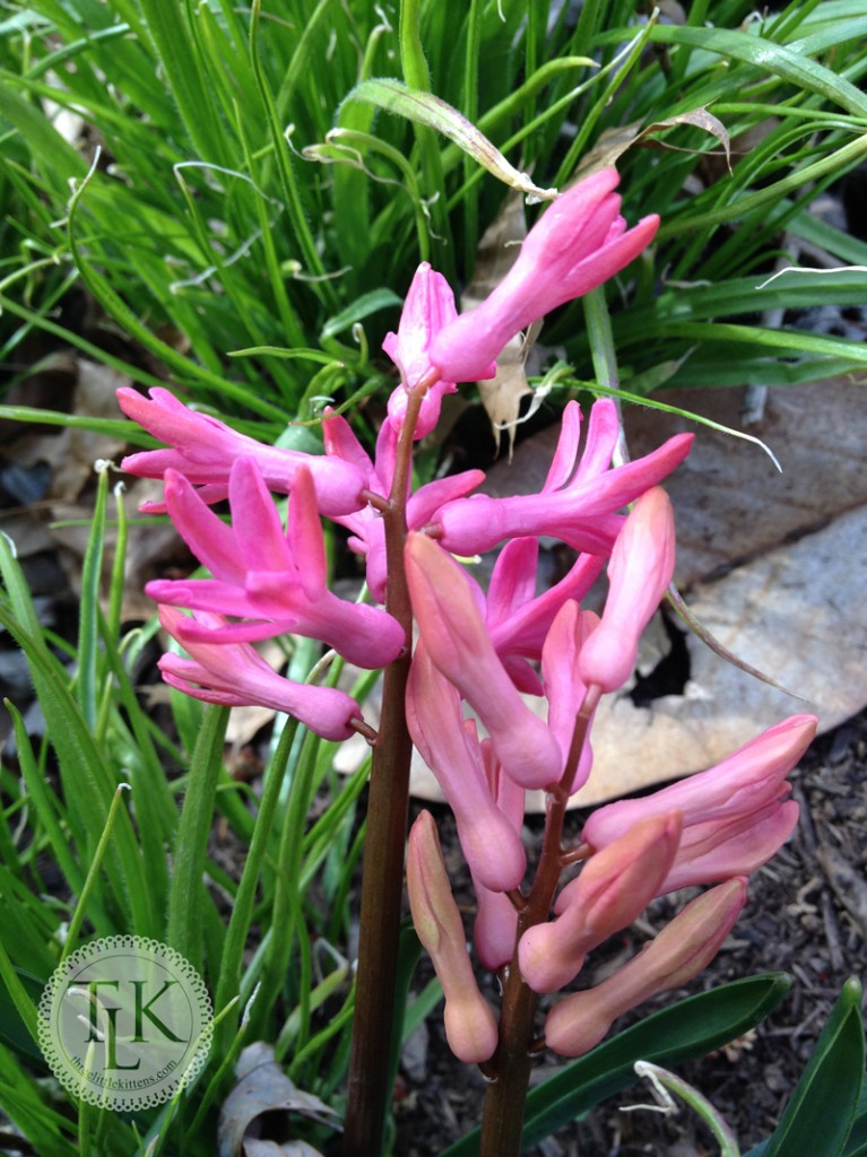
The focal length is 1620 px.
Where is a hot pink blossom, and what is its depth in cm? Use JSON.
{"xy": [270, 570], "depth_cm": 17.1}
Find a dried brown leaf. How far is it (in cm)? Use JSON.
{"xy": [651, 139], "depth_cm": 25.3}
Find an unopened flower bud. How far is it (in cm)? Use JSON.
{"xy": [448, 946], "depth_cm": 19.0}
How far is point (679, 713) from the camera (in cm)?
30.2
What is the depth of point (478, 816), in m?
0.180
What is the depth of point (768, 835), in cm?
18.6
